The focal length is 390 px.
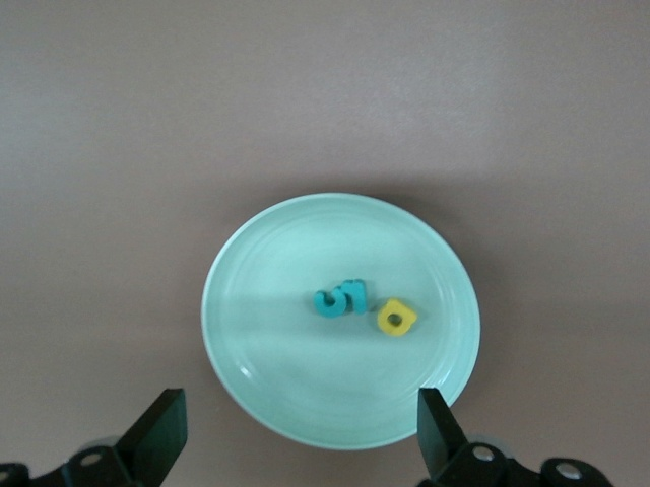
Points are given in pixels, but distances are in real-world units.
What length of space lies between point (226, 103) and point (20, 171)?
178mm

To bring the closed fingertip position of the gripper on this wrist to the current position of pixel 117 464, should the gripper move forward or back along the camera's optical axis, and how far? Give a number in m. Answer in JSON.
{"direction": "back", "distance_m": 0.063}

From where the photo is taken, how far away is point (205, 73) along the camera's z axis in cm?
27.2

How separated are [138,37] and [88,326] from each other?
23.4cm

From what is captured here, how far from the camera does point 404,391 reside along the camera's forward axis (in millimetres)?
301

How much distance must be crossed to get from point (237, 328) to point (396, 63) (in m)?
0.22

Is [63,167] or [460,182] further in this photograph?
[63,167]

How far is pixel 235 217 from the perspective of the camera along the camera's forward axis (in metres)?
0.29

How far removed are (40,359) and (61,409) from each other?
5.1cm

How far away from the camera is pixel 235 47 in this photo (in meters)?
0.27

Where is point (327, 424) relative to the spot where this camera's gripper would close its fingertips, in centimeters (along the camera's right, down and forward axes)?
(1.0, 7.6, 14.3)

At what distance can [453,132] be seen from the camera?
10.31 inches

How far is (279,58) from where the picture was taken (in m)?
0.26

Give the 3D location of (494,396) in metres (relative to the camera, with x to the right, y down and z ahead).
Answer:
(0.129, 0.116, 0.304)

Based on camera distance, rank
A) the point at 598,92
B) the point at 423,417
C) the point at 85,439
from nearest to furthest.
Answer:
the point at 423,417, the point at 598,92, the point at 85,439

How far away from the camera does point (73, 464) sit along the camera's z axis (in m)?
0.10

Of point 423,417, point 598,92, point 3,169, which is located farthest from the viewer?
point 3,169

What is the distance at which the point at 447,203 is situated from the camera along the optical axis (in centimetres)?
27.4

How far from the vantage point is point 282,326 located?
304mm

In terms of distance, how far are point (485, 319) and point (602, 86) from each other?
0.558ft

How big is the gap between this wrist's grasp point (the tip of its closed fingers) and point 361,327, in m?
0.14

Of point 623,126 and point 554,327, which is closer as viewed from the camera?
point 623,126

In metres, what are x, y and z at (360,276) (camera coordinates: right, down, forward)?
(0.023, 0.021, 0.288)

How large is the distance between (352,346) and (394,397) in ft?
0.17

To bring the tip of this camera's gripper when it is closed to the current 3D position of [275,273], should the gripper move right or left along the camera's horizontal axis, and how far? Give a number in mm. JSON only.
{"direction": "left", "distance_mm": 29}

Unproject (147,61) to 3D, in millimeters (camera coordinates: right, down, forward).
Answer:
(-127, -131, 274)

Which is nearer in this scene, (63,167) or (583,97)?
(583,97)
